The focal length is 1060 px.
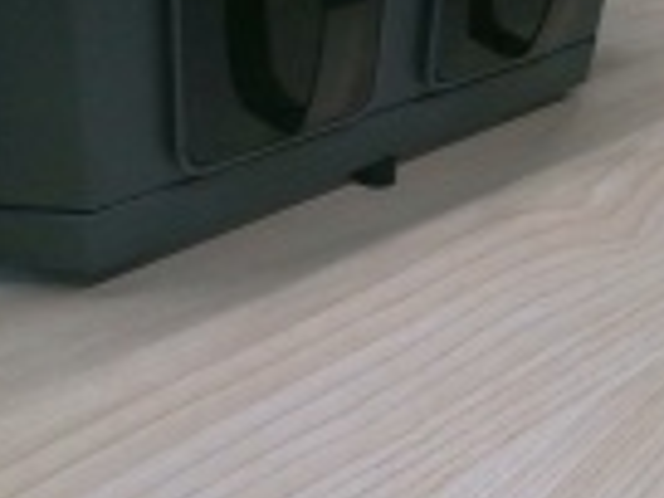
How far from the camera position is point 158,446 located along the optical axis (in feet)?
0.928

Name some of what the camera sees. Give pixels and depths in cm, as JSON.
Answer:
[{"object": "rack", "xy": [56, 7], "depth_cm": 30.9}]

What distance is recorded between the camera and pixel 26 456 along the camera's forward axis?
0.906ft

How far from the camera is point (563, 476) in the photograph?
0.281 m

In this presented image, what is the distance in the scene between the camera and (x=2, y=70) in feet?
1.039

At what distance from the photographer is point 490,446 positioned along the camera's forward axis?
0.290 metres

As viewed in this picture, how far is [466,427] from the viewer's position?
0.974 ft
